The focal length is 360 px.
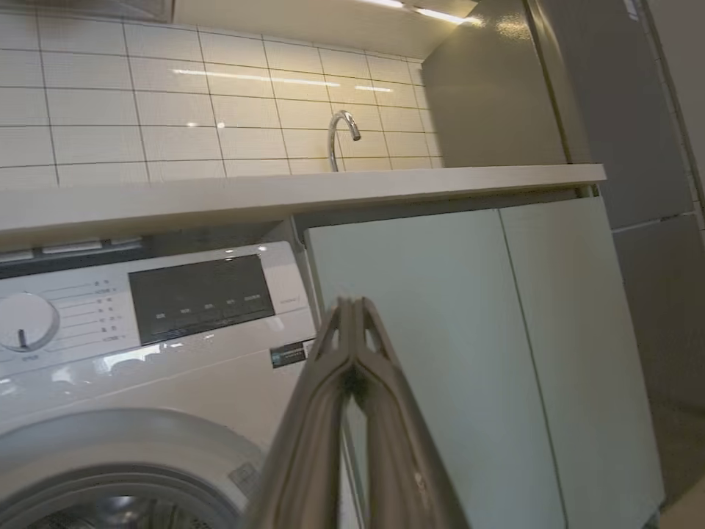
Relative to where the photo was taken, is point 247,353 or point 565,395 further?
point 565,395

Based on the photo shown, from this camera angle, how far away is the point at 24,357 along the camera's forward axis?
0.33m

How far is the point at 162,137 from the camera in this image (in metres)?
0.71

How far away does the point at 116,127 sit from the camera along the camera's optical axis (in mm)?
671

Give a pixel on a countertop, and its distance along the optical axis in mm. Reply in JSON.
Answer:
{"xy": [251, 195], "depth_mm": 440}

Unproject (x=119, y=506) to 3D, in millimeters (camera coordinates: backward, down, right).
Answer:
(-353, 242, -233)

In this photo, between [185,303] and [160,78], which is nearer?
[185,303]

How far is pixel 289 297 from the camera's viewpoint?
0.45 m

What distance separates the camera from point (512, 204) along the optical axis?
2.261 feet

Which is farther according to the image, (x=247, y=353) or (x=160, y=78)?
(x=160, y=78)

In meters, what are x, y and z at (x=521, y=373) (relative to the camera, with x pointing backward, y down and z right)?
(-0.591, 0.179, 0.277)

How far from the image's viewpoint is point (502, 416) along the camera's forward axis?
1.839ft

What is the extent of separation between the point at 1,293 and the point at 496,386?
62.7 cm

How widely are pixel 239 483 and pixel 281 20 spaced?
3.074 feet

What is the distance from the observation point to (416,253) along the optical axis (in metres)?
0.54

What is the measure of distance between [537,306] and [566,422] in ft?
0.68

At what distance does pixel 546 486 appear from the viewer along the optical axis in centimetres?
58.4

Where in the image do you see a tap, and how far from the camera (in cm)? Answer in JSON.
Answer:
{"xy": [331, 140], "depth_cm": 90.0}

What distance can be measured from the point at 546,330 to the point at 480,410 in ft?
0.66
